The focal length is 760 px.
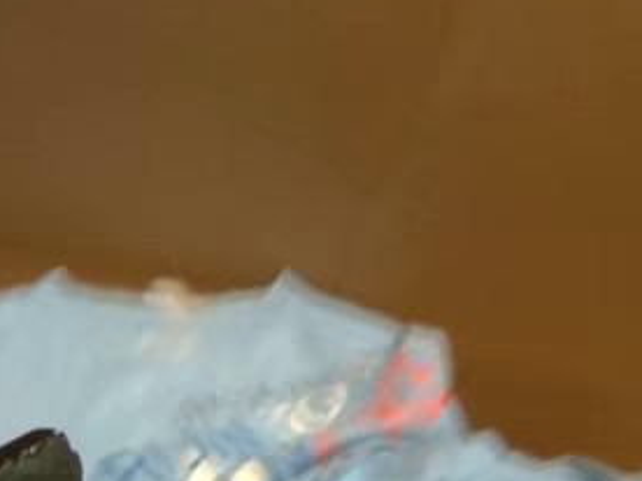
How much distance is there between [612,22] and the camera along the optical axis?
0.70 m

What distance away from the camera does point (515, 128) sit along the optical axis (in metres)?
0.72

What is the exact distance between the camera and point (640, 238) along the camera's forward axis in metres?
0.84

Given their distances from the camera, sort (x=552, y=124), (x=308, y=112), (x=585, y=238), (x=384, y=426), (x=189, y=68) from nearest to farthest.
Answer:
1. (x=384, y=426)
2. (x=189, y=68)
3. (x=308, y=112)
4. (x=552, y=124)
5. (x=585, y=238)

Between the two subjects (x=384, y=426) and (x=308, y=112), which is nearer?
(x=384, y=426)

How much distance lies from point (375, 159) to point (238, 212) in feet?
0.43

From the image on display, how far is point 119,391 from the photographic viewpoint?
50.1 centimetres

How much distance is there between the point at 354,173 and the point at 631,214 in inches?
13.78

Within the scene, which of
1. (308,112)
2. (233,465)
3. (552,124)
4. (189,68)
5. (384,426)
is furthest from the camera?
(552,124)

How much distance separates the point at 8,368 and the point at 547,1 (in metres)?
0.52

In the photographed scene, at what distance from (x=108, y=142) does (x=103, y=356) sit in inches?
6.61

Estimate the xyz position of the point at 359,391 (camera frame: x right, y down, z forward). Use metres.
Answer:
(0.032, 0.117, 0.593)

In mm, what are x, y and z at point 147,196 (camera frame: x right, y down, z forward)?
(-135, -36, 632)

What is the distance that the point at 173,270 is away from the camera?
0.67 m

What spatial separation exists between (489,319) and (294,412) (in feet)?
1.13

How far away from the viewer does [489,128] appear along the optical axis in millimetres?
711

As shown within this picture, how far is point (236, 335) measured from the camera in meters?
0.61

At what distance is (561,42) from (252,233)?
0.34 metres

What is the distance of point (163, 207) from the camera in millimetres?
641

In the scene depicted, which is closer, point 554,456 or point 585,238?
point 554,456

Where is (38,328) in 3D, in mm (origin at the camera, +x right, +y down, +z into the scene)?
(-182, 57, 532)

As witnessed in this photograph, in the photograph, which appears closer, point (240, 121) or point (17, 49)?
point (17, 49)

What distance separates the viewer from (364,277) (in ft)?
2.43
